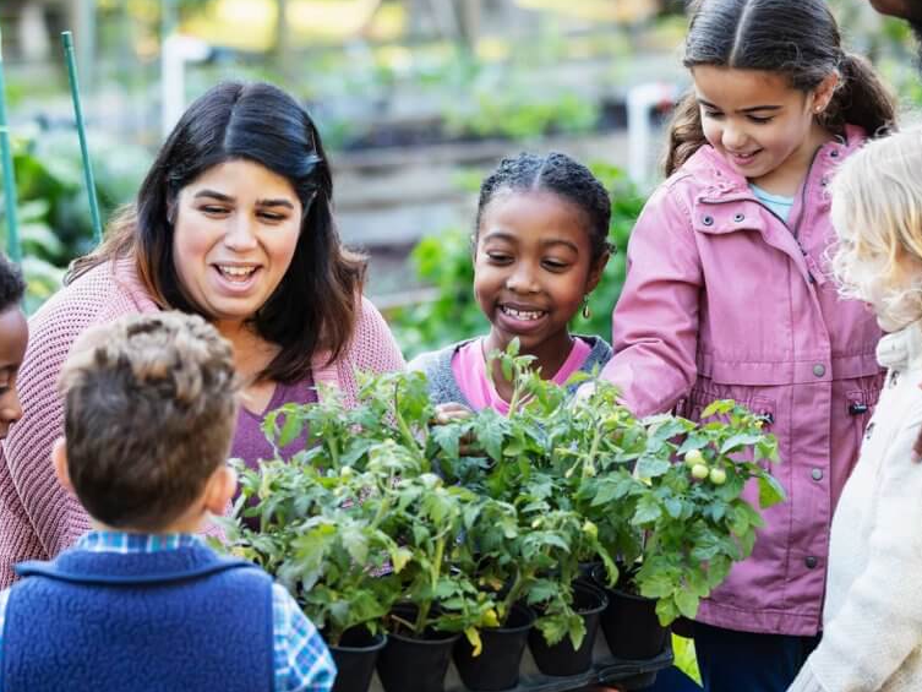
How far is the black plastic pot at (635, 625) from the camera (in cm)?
229.1
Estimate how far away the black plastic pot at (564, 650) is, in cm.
223.4
